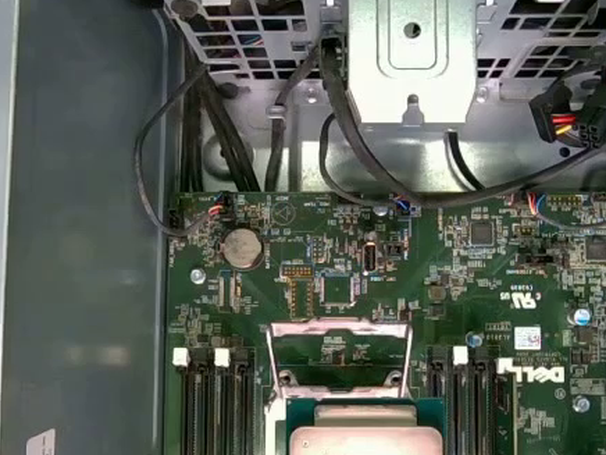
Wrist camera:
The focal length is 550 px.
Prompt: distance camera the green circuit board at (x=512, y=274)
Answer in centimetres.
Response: 27.3 cm

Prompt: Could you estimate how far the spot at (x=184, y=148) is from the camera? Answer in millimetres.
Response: 311 mm

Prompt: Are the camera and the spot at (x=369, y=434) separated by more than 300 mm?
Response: No

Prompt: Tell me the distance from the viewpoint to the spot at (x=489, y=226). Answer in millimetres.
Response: 278 mm

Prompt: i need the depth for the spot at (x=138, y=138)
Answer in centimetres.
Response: 25.7 cm

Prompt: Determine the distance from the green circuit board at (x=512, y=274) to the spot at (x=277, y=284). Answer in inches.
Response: 4.7 in

